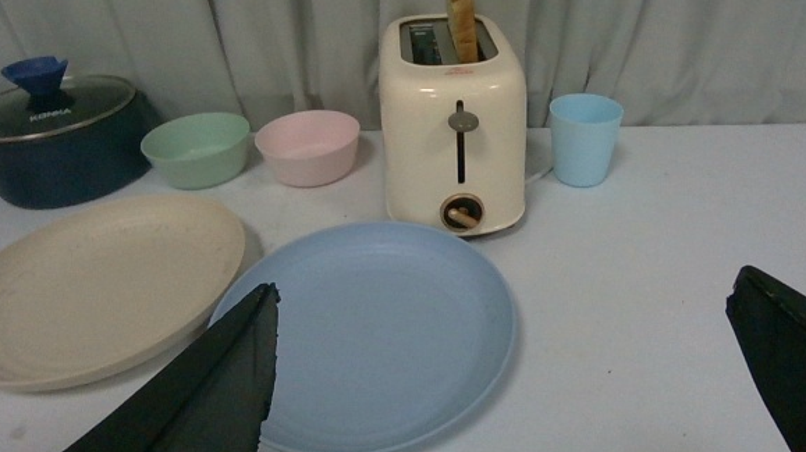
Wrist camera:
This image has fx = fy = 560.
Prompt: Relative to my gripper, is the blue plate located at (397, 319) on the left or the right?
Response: Left.

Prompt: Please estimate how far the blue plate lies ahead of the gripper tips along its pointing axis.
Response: About 23.9 cm.

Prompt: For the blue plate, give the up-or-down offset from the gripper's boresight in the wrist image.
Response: 25.5 cm down.

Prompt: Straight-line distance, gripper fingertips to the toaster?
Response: About 34.9 cm.

